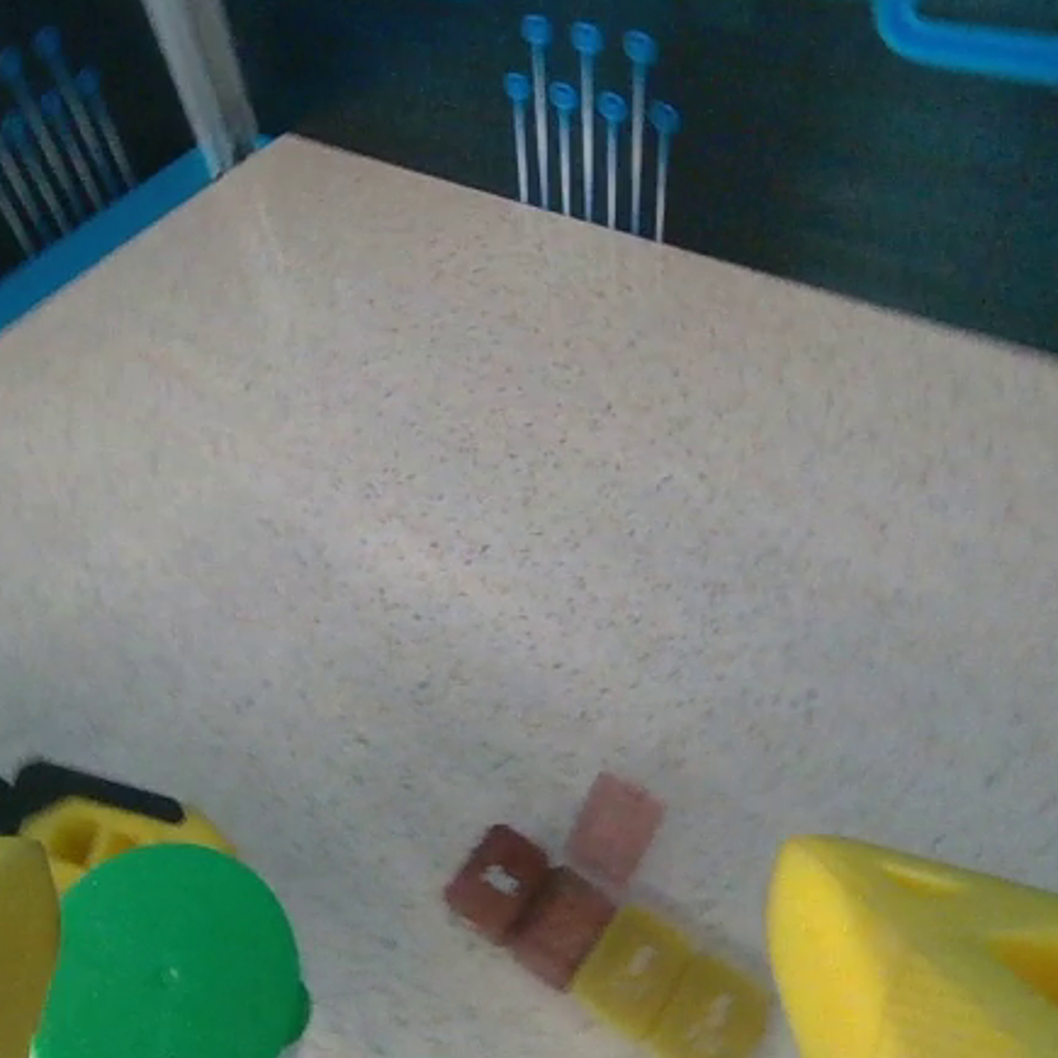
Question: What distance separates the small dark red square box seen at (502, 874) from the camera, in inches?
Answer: Roughly 14.2 in.

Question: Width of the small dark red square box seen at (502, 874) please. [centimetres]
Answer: Approximately 2.6 cm.

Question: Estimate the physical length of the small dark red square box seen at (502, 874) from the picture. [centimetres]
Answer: My estimate is 3.8 cm.

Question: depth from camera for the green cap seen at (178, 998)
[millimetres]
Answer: The depth is 132 mm.

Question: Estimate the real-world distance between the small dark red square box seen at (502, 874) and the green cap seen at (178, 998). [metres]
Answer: About 0.249 m apart.

